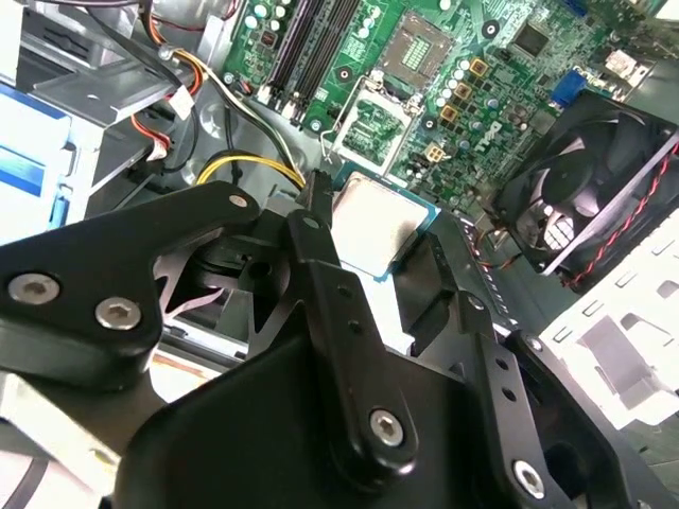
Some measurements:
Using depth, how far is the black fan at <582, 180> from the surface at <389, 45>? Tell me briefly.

Somewhere around 15.9 cm.

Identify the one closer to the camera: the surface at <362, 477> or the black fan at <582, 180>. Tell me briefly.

the surface at <362, 477>

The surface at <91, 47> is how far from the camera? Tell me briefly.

30.0 cm.

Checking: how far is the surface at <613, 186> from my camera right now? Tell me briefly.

Roughly 21.6 cm from the viewpoint.

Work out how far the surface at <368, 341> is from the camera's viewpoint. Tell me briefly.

Roughly 8.0 cm from the viewpoint.

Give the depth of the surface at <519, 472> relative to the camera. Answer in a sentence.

The camera is 6.9 cm from the surface at <519, 472>.

